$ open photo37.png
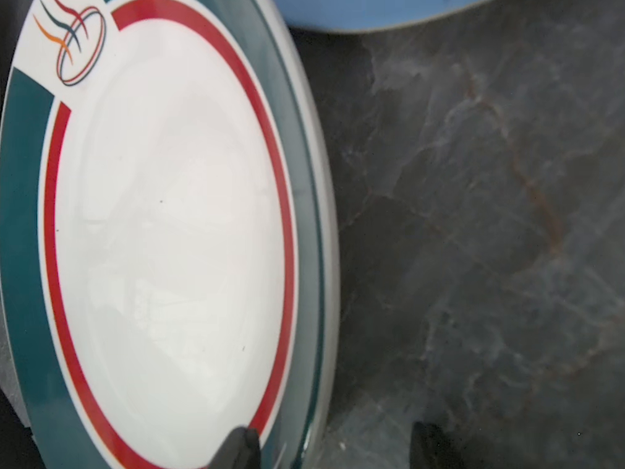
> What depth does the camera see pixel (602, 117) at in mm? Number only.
72
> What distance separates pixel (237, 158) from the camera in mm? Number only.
122
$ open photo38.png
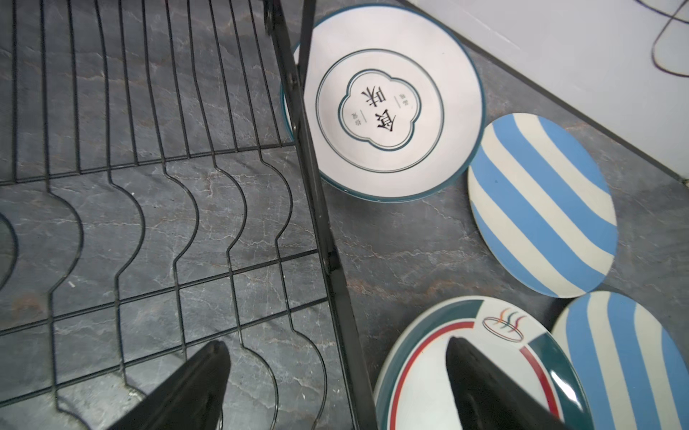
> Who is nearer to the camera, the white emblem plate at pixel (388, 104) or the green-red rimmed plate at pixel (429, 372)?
green-red rimmed plate
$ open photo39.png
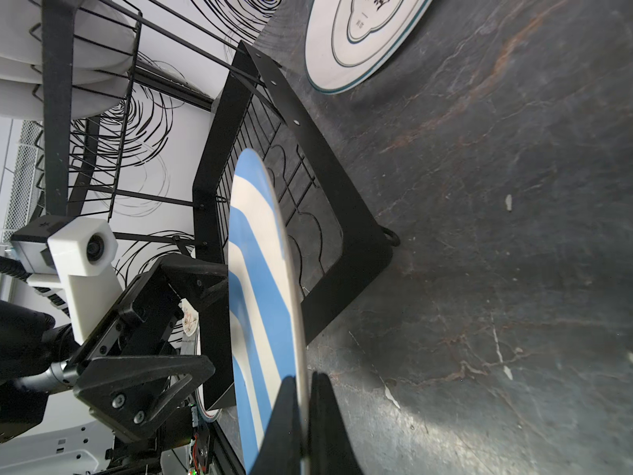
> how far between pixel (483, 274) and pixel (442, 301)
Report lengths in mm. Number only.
32
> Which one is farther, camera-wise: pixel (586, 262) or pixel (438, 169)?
pixel (438, 169)
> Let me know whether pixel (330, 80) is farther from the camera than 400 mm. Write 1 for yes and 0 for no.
0
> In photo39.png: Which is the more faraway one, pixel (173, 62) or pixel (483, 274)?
pixel (173, 62)
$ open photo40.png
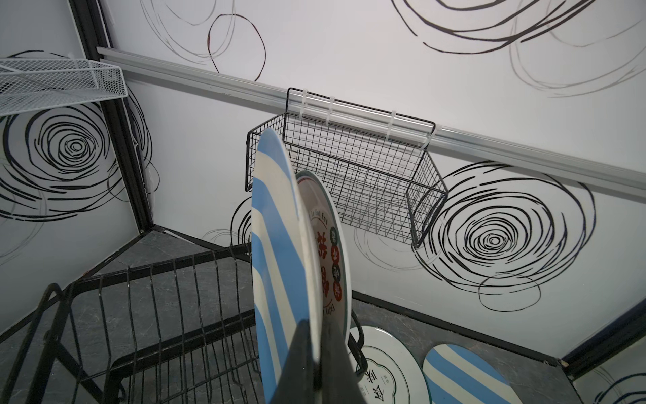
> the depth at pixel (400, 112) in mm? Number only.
407
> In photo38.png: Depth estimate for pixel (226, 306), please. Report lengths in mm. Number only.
189
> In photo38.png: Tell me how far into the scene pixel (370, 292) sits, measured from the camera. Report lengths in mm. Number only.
219
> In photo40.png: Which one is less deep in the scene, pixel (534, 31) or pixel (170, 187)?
pixel (534, 31)
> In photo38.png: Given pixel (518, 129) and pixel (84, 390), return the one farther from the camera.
pixel (518, 129)
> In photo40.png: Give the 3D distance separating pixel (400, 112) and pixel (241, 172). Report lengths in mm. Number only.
382
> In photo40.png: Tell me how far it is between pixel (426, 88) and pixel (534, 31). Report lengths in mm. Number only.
147
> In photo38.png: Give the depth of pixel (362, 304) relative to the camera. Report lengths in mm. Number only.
215
